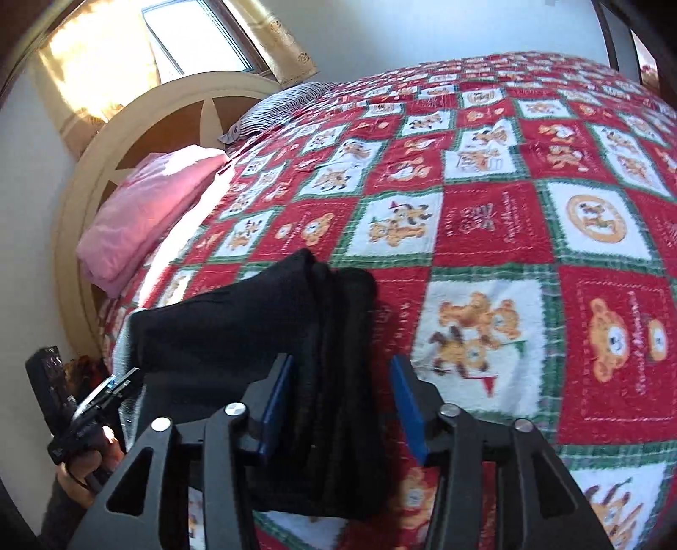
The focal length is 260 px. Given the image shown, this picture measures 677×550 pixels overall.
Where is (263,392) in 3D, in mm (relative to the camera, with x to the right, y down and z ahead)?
(-27, 36, 84)

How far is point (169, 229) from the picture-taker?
59.3 centimetres

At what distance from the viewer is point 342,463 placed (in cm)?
9.5

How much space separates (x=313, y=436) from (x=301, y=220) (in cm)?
20.8

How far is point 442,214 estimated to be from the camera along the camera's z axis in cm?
18.6

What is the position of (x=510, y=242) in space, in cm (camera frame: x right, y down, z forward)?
(10.9, -3.1, 14.0)

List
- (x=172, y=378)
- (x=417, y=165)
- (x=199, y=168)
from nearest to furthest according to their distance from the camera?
(x=172, y=378)
(x=417, y=165)
(x=199, y=168)

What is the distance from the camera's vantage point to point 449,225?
0.575 ft

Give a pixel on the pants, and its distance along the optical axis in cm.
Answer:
[271,322], 14.0 cm

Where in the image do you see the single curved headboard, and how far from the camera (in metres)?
(178, 110), 0.825 metres

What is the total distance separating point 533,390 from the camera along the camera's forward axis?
3.46 inches

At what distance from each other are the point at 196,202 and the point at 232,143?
668 mm

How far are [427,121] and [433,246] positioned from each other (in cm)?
28.1

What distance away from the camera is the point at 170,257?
416 mm

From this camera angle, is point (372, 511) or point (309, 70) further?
point (309, 70)

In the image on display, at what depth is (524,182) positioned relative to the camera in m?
0.163

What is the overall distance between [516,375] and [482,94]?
0.467 meters

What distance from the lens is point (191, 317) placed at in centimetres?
16.6

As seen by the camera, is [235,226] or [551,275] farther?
[235,226]
